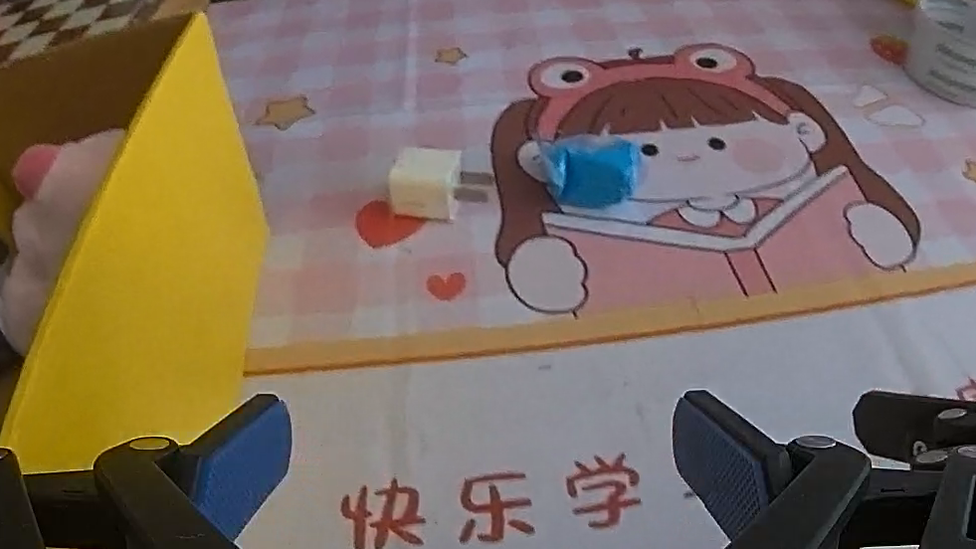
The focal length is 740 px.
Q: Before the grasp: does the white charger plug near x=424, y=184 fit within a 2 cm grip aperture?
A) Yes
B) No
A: B) No
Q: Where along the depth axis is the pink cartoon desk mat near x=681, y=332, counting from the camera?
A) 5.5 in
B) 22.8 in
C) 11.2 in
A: C) 11.2 in
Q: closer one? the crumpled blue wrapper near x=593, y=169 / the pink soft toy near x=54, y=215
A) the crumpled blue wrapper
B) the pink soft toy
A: B) the pink soft toy
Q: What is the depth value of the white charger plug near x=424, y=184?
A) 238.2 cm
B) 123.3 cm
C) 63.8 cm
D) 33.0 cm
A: D) 33.0 cm
